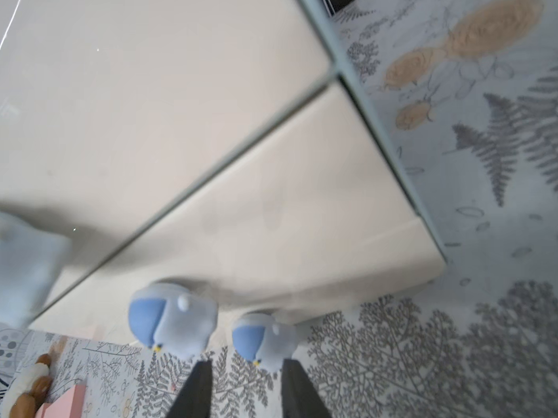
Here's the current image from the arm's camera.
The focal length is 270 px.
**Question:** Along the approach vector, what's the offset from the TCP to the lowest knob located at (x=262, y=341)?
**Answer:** 0.025 m.

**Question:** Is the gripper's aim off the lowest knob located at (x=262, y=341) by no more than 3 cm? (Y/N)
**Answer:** Y.

